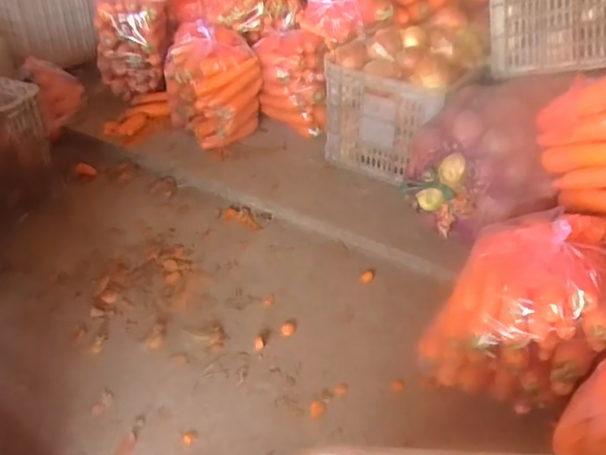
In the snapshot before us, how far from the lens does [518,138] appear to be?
1206 mm

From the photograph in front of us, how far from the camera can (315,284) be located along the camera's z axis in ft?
4.45

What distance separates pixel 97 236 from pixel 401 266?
0.81 meters

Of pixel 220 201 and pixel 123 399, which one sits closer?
pixel 123 399

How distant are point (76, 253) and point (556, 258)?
115.5 cm

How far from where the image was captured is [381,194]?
1.62 meters

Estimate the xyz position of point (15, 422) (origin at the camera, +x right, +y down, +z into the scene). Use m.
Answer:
(-0.517, 0.349, 1.033)

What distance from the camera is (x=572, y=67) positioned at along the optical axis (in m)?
1.48

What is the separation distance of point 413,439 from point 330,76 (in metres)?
1.01

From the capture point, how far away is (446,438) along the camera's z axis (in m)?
1.00

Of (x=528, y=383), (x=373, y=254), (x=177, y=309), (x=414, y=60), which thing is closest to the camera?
(x=528, y=383)

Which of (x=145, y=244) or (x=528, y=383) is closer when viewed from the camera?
(x=528, y=383)

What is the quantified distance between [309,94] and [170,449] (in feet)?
3.93

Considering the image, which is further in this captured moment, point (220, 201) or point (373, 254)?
point (220, 201)

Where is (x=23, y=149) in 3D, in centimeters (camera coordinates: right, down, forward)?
(-72.2, -20.1, 148.9)

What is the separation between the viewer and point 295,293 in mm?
1330

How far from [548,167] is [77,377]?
1041 mm

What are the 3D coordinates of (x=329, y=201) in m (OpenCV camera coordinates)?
(0.073, -0.073, 1.600)

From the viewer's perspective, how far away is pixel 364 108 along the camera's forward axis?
5.264ft

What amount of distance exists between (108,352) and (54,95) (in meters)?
1.24

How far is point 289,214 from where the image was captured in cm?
155.9

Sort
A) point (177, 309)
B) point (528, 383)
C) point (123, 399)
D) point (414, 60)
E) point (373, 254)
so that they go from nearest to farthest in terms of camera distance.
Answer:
point (528, 383) < point (123, 399) < point (177, 309) < point (373, 254) < point (414, 60)

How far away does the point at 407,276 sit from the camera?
1.36 metres
